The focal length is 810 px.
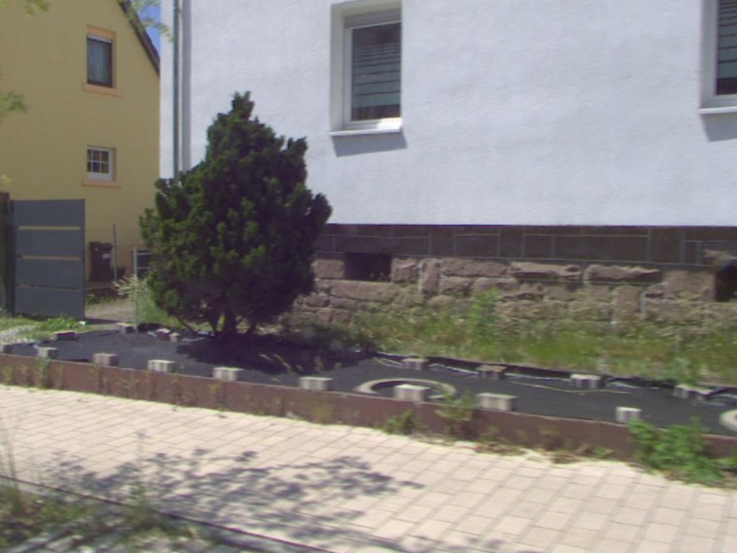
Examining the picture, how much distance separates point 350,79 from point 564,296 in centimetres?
342

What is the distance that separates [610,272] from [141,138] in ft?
50.7

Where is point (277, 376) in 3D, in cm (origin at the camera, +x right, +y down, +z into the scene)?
(-84, 87, 732)

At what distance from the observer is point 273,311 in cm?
784

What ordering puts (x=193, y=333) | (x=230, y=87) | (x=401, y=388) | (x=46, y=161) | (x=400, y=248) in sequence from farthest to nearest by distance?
1. (x=46, y=161)
2. (x=230, y=87)
3. (x=400, y=248)
4. (x=193, y=333)
5. (x=401, y=388)

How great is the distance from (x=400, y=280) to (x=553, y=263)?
5.48 feet

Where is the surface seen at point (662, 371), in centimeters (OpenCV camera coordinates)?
(246, 77, 719)

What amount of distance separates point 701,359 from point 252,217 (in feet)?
13.4

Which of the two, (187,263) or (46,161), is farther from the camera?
(46,161)

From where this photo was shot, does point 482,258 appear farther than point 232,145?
Yes

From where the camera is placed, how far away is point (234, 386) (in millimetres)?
6430

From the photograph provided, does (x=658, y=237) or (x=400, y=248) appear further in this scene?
(x=400, y=248)

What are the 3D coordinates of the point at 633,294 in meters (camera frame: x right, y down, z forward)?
(2.43, 0.16, 7.83)

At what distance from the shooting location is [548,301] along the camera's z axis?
27.2 ft

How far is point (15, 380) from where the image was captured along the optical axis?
7696 millimetres

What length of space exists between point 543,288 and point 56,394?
4.78m

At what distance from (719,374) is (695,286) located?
0.94m

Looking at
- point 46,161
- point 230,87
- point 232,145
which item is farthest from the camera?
point 46,161

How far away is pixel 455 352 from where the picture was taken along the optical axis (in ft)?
25.8

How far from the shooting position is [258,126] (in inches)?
318

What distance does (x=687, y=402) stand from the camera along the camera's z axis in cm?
661

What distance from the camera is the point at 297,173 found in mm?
8095

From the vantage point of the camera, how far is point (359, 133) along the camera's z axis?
9.06 m
